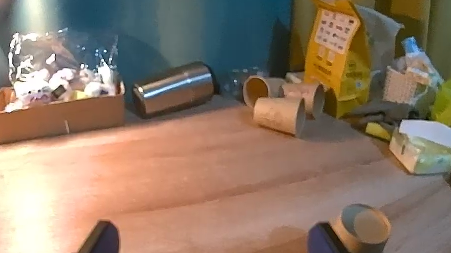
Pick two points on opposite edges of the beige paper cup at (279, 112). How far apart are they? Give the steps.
Actual span ≈ 5.9 cm
Edges: (275, 130), (283, 98)
Span in pixels = √((283 - 275)² + (130 - 98)²) = 33 px
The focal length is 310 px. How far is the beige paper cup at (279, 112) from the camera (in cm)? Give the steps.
Depth = focal length · actual span / span in pixels = 310 · 5.9 / 33 = 55.4 cm
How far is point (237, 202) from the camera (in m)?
0.39
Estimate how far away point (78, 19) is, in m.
0.52
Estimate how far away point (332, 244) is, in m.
0.10
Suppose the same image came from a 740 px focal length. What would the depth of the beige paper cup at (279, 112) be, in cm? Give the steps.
Depth = focal length · actual span / span in pixels = 740 · 5.9 / 33 = 132.3 cm
